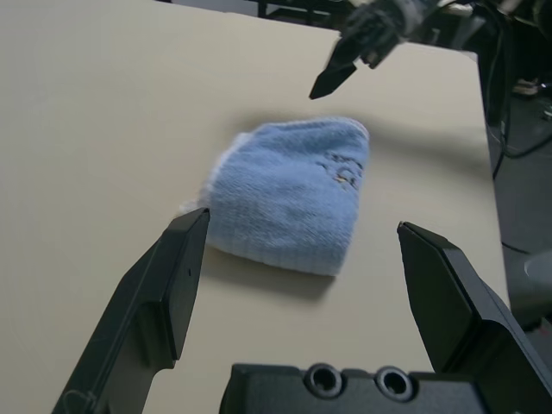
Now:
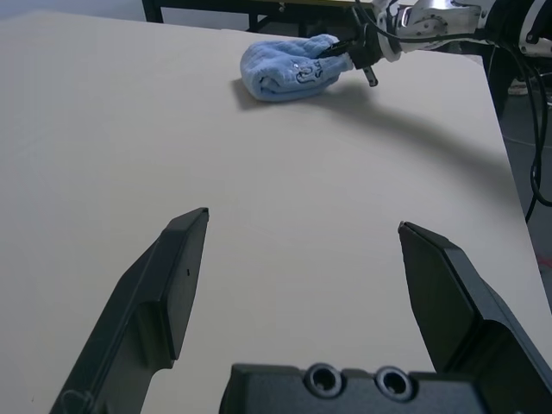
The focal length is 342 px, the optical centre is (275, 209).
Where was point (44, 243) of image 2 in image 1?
[43, 188]
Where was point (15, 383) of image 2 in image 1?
[13, 301]
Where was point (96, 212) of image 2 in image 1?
[93, 165]
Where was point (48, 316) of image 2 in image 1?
[45, 249]
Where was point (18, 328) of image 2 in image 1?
[17, 257]
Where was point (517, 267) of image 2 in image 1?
[477, 236]
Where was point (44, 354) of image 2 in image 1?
[40, 280]
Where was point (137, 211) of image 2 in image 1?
[132, 166]
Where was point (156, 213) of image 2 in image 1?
[150, 169]
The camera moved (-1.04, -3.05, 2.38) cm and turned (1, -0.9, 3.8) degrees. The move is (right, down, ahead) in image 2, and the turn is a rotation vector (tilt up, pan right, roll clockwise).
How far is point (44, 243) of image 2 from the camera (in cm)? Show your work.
Match in image 1: (43, 188)
Lens distortion: small
Corrected for the turn = (43, 188) rotated by (-1, 0.9, -3.8) degrees = (50, 209)
Disparity in y = 209 − 243 = -34 px
Pixels from centre = 209 − 209 = 0 px
Depth = (focal length × move down − pixels from centre × move ahead) ÷ disparity = (342 × (-3.05) − 0 × 2.38) ÷ (-34) = (-1043.1 − 0) ÷ (-34) = -1043.1 ÷ (-34) = 30.7 cm
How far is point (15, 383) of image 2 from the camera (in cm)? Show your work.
Match in image 1: (13, 301)
Lens distortion: small
Corrected for the turn = (13, 301) rotated by (-1, 0.9, -3.8) degrees = (27, 323)
Disparity in y = 323 − 383 = -60 px
Pixels from centre = 323 − 209 = 114 px
Depth = (focal length × move down − pixels from centre × move ahead) ÷ disparity = (342 × (-3.05) − 114 × 2.38) ÷ (-60) = (-1043.1 − 271.32) ÷ (-60) = -1314.42 ÷ (-60) = 21.9 cm
